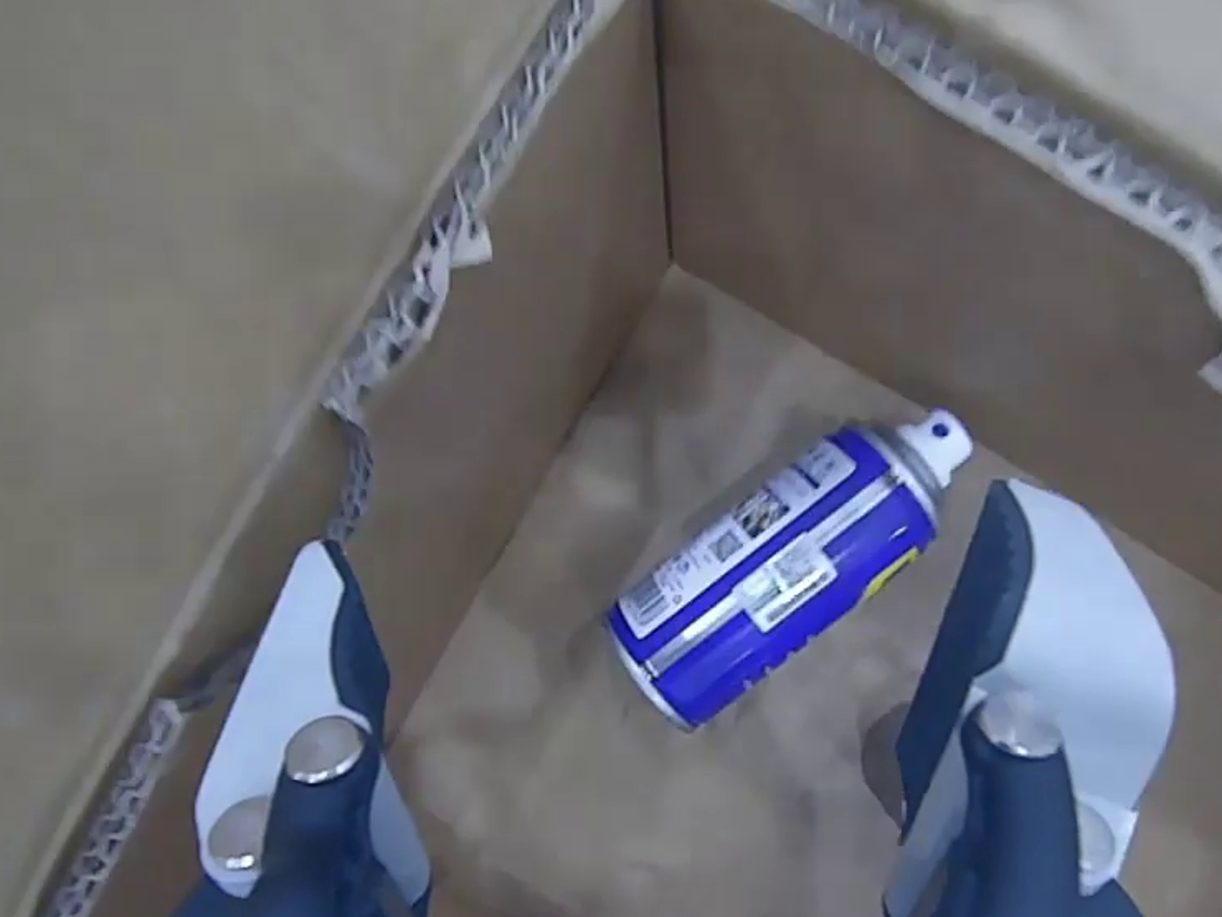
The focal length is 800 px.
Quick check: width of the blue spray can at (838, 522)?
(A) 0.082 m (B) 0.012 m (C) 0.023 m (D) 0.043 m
D
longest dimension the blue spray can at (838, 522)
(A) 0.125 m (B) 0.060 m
A
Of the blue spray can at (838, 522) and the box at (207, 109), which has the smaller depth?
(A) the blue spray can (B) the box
B
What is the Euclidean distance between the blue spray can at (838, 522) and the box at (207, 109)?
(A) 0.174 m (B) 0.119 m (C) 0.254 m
A
